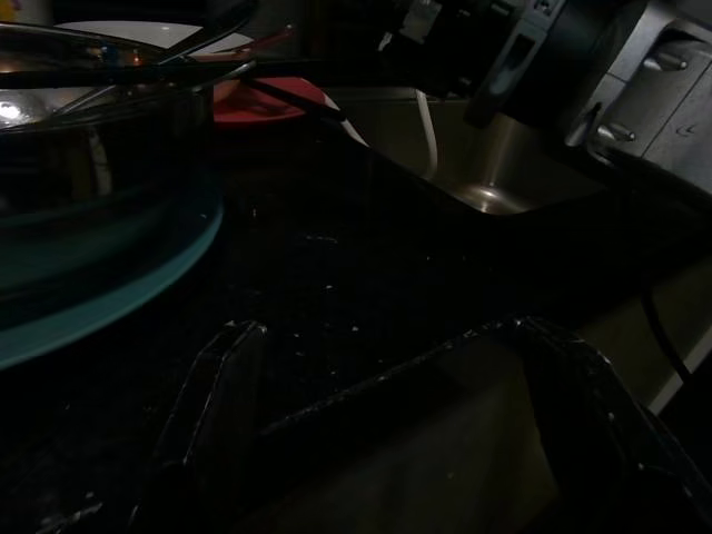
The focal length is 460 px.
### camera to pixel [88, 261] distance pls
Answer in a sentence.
Its depth is about 0.149 m.

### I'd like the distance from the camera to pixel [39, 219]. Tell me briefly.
About 0.125 m from the camera.

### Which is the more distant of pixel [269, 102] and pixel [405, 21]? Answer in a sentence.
Pixel [269, 102] is further away.

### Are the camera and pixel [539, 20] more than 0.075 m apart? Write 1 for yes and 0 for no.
1

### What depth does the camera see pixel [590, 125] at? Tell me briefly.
0.147 m or so.

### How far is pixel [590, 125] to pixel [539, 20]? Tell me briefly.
Straight line: 0.037 m.

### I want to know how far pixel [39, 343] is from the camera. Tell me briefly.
Estimated at 0.129 m.

